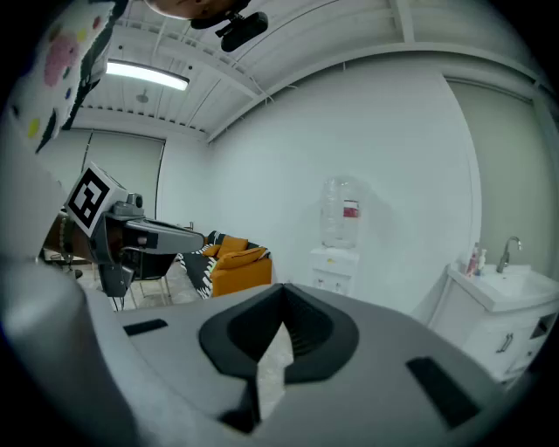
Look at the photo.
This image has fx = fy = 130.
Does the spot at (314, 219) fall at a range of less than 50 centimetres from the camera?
no
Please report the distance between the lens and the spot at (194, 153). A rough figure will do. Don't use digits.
two hundred fifty-two centimetres
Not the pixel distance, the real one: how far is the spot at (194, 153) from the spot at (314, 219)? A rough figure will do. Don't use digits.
three hundred twelve centimetres
